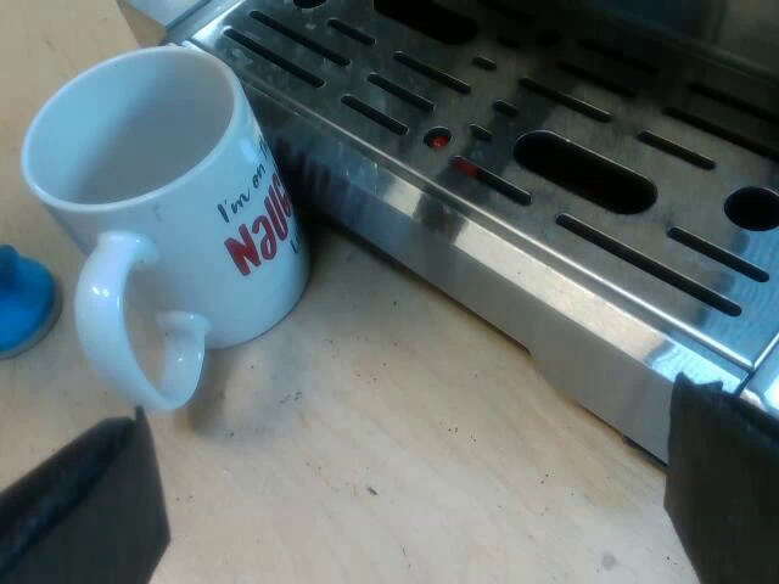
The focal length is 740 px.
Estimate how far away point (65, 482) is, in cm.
8.8
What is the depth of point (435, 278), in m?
0.290
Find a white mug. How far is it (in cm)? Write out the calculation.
Location: (147, 158)
Endpoints: (112, 58), (211, 347)
Apparent size = √((211 − 112)² + (347 − 58)²) = 305 px
Actual size ≈ 11.8 cm
Distance from the camera = focal length × actual size ÷ apparent size = 740 × 11.8 ÷ 305 = 28.6 cm
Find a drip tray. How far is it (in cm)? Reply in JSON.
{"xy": [569, 169], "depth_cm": 27.9}
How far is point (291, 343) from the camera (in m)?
0.313
